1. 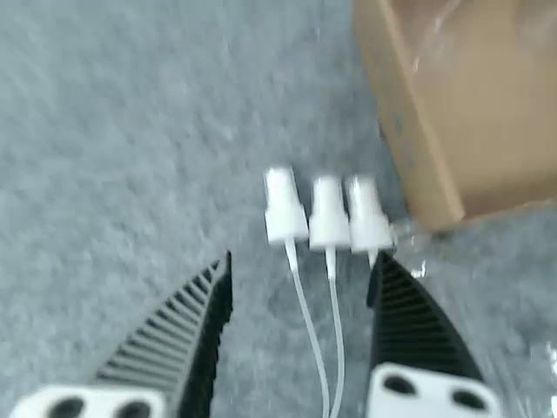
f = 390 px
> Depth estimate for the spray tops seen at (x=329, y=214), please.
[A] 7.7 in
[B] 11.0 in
[A]
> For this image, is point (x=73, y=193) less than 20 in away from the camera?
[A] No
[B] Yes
[B]
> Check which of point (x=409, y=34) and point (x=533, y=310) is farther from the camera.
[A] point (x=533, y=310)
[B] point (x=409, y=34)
[B]
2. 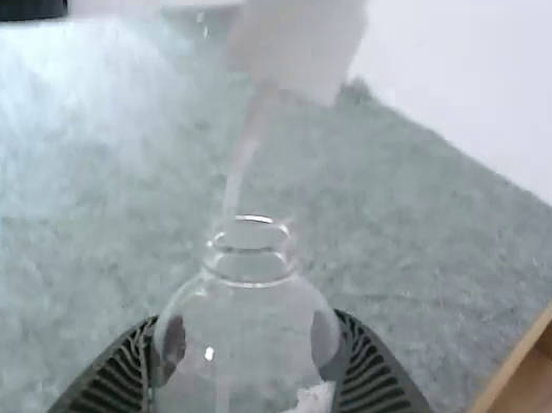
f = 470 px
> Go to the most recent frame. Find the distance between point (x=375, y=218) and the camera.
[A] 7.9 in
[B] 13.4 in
[B]
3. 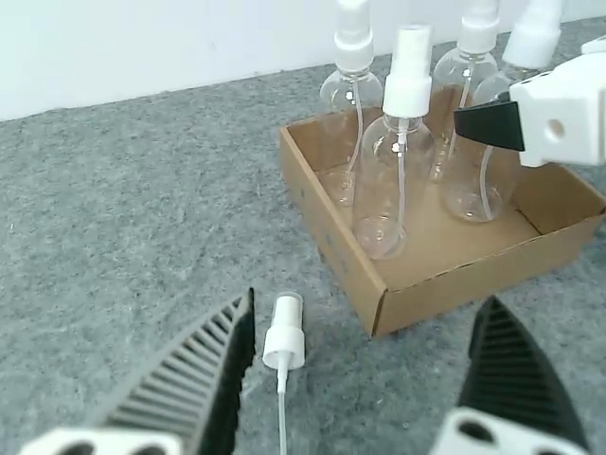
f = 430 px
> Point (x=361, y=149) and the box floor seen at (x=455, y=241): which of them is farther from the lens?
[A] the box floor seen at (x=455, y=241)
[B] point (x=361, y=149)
[A]
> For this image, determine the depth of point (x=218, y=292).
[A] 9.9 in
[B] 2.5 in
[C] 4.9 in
[A]
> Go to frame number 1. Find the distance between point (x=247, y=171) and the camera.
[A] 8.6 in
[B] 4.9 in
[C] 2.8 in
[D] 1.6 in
[A]
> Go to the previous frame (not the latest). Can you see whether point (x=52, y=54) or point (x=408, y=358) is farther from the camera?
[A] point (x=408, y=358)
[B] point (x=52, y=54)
[B]
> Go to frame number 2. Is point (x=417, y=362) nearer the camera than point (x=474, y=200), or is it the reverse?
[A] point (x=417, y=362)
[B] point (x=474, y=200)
[A]
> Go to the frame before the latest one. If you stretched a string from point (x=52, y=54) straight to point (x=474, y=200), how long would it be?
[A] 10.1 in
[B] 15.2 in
[B]
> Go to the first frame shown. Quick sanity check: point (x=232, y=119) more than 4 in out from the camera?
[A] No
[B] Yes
[B]
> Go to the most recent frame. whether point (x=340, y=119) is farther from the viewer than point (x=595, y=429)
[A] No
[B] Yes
[B]
